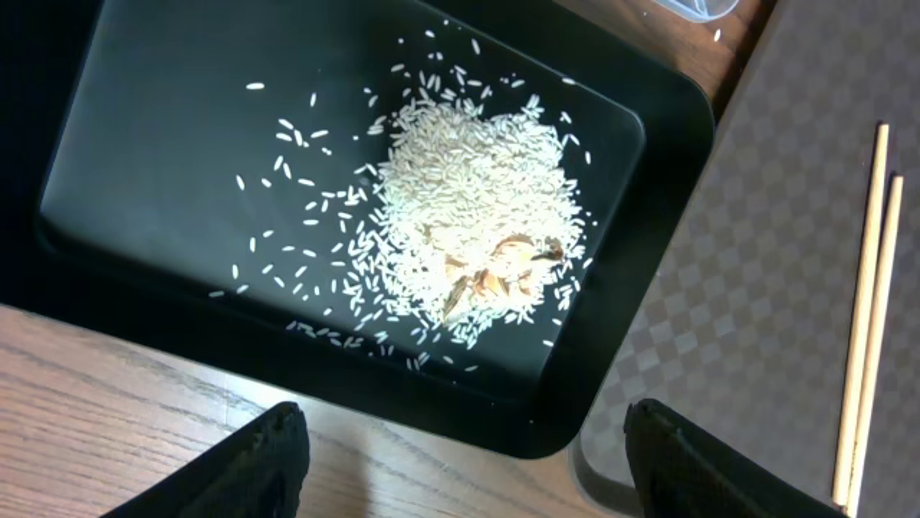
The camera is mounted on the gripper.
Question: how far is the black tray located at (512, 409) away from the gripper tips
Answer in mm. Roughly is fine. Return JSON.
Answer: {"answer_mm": 164}

